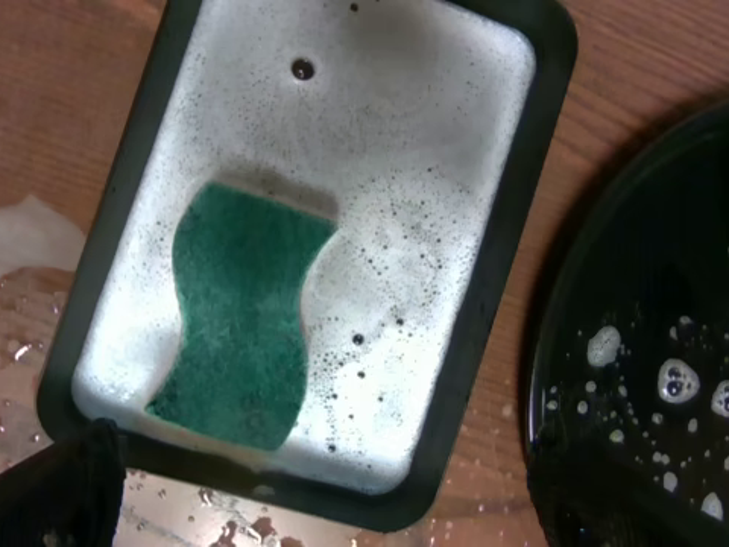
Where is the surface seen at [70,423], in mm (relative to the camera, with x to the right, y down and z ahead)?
(-135, 69, 215)

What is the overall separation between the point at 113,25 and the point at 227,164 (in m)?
0.091

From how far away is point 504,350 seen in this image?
28.4 centimetres

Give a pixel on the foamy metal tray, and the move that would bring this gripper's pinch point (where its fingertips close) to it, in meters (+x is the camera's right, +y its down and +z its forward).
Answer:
[447,137], offset (0.051, -0.105, 0.167)

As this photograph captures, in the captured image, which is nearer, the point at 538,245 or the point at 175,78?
the point at 175,78

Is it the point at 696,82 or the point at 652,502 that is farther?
the point at 696,82

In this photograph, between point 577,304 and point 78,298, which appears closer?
point 78,298

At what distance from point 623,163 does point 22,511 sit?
0.322m

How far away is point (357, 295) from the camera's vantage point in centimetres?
25.3

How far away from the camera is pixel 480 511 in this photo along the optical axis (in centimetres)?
28.4

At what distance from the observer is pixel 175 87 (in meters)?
0.232

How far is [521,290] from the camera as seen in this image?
0.286 meters

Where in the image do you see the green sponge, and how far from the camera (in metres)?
[242, 310], 0.241 metres

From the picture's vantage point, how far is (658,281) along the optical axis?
29.9cm

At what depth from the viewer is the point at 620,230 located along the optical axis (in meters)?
0.292

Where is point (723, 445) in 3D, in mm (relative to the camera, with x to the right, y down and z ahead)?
(215, 104, 311)

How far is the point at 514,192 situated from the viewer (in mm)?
267

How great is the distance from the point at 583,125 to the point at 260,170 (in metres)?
0.187

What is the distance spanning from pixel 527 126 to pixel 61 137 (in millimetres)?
239
